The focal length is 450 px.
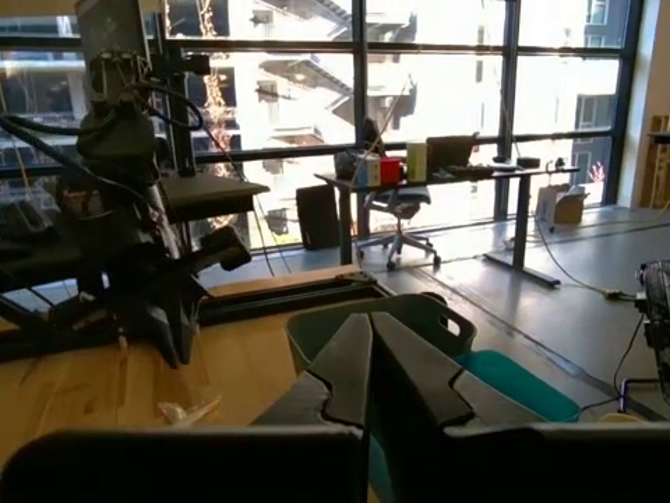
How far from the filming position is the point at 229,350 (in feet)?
2.115

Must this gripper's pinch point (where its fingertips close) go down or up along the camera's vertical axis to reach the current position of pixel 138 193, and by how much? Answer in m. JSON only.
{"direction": "up", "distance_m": 0.072}

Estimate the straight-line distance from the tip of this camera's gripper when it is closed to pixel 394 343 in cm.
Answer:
2.3

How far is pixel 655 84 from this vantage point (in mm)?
4288

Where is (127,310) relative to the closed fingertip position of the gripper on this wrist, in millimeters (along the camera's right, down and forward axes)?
(-194, 34, 289)

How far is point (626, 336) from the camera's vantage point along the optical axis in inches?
91.05

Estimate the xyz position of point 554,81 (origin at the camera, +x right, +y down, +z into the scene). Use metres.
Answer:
(2.073, -1.599, 4.253)

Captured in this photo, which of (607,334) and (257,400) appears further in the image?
(607,334)

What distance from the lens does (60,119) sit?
3180mm

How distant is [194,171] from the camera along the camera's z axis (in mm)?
1469

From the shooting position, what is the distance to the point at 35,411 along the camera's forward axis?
0.516m

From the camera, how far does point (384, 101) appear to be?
12.179 feet

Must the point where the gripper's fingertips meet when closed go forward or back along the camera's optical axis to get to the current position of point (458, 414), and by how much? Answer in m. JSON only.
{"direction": "back", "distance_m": 0.049}

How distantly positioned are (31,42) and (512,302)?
3599 mm

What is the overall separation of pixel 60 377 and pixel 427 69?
12.385 ft

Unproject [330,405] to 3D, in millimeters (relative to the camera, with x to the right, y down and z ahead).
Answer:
(-1, 21, 63)

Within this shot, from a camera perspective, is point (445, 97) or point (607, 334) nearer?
point (607, 334)

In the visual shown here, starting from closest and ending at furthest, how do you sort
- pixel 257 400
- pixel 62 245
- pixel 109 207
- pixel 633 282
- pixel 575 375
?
pixel 109 207 < pixel 257 400 < pixel 62 245 < pixel 575 375 < pixel 633 282

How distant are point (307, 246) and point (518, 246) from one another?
5.176 ft

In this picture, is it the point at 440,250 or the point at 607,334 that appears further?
the point at 440,250

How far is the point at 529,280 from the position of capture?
3120 millimetres

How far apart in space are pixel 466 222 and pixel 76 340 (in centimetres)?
393.7

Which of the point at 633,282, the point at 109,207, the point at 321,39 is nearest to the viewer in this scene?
the point at 109,207

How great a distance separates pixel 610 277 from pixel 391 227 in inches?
63.32

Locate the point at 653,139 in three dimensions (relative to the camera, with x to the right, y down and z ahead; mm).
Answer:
(1915, -674, 2703)

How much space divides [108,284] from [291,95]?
337.6 cm

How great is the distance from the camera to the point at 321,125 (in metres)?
3.647
